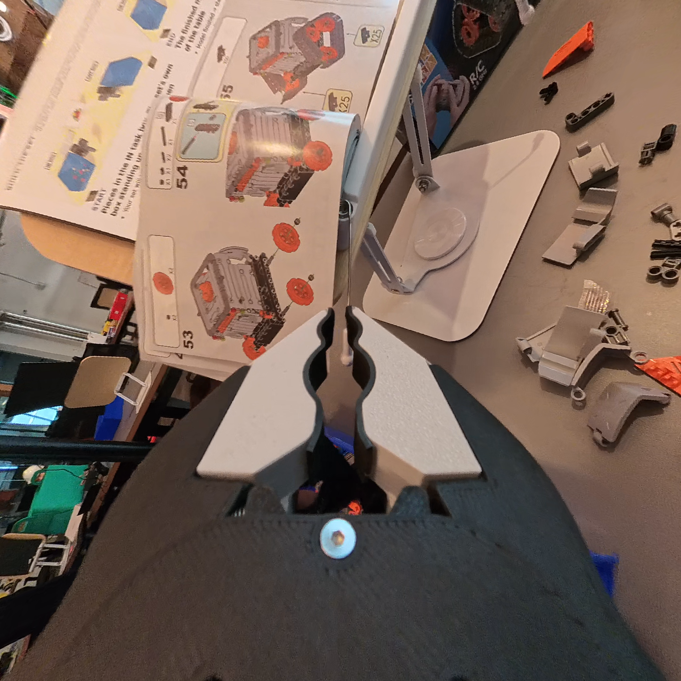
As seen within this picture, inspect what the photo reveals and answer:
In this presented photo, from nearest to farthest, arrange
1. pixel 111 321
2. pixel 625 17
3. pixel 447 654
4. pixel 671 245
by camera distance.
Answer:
pixel 447 654, pixel 671 245, pixel 625 17, pixel 111 321

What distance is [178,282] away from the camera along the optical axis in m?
0.179

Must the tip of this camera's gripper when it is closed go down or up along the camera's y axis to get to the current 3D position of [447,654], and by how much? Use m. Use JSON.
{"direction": "down", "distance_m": 0.057}

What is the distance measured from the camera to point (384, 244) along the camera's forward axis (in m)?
0.403

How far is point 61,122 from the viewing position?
202 millimetres

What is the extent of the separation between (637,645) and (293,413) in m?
0.071

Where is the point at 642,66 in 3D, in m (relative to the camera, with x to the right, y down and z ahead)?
(0.251, -0.228, 0.238)

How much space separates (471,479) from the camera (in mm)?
63

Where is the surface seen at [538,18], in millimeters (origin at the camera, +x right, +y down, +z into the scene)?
(226, -367, 326)

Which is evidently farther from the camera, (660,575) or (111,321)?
(111,321)

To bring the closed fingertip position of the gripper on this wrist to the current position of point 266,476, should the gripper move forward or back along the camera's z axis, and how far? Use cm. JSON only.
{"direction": "back", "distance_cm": 8.7}

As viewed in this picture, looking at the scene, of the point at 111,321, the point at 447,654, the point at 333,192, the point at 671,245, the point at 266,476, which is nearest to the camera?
the point at 447,654

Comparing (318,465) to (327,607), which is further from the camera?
(318,465)

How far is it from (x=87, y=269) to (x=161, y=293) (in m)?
0.058

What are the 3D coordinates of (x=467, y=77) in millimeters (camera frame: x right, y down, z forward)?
(153, -315, 343)

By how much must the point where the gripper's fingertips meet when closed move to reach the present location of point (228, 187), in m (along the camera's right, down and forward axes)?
(-0.064, -0.072, 0.011)

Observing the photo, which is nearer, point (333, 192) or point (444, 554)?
point (444, 554)

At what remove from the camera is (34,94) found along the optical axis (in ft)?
0.693

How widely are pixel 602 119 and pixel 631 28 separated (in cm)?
9.0

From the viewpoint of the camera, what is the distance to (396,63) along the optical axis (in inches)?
6.93

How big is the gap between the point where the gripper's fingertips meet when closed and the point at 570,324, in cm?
17.9

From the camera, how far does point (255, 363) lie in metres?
0.095

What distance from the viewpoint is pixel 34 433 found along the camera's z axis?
12.770 ft

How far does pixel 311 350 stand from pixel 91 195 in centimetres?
20.4

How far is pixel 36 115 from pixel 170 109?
0.432 feet

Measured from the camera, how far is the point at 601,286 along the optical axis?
0.215 m

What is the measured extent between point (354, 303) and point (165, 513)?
37.0cm
